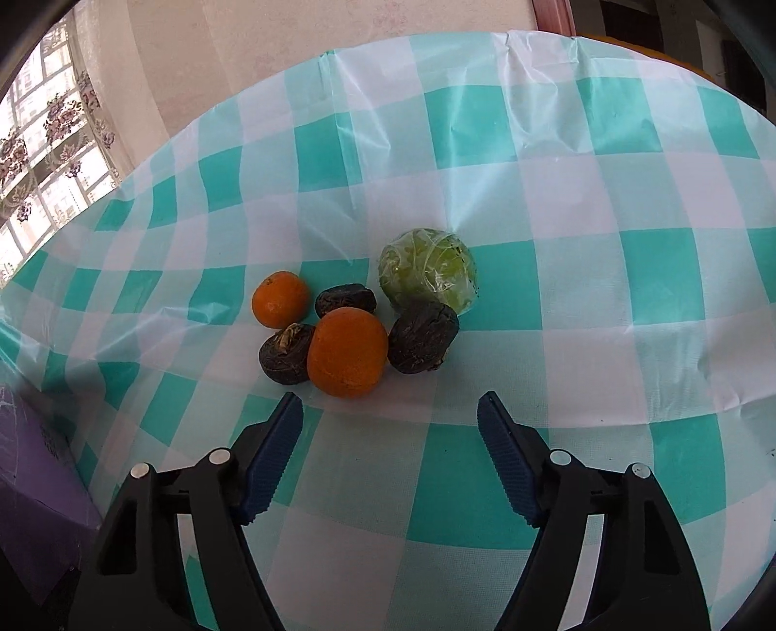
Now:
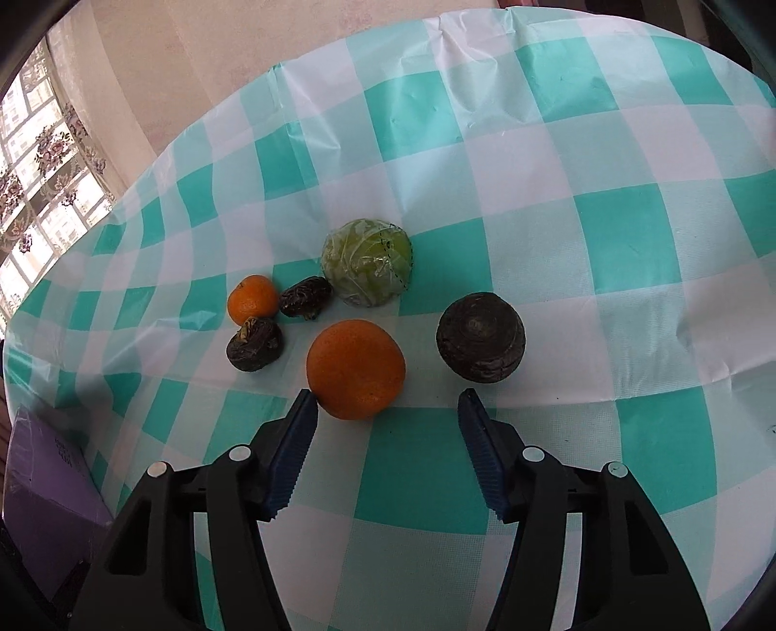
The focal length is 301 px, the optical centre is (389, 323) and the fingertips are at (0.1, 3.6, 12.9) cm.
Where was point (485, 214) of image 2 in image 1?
[535, 237]
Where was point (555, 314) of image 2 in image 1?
[597, 341]
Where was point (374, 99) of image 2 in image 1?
[434, 104]
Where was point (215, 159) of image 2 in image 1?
[246, 142]
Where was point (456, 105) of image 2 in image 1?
[514, 123]
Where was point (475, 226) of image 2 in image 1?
[525, 248]
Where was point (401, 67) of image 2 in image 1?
[465, 76]
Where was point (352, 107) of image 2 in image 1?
[410, 108]
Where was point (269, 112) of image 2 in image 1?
[316, 99]
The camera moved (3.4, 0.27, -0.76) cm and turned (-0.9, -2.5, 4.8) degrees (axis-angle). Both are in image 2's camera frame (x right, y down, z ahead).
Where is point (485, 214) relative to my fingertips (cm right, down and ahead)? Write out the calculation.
In image 1: (535, 237)
Lens distortion: too large to triangulate
Estimated depth ~ 16.6 cm
Right of the camera ~ 5.8 cm
Down from the camera ~ -6.6 cm
From the fingertips = (right, down, depth) - fingertips = (5.8, -6.6, 16.6) - (0.1, 3.6, 12.9) = (5.7, -10.2, 3.7) cm
Between the fingers? no
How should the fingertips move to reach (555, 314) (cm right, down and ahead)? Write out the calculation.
In image 1: (597, 341)
Lens distortion: too large to triangulate
Estimated depth ~ 13.8 cm
Right of the camera ~ 8.6 cm
Down from the camera ~ -0.4 cm
From the fingertips = (right, down, depth) - fingertips = (8.6, -0.4, 13.8) - (0.1, 3.6, 12.9) = (8.5, -4.0, 0.9) cm
Between the fingers? no
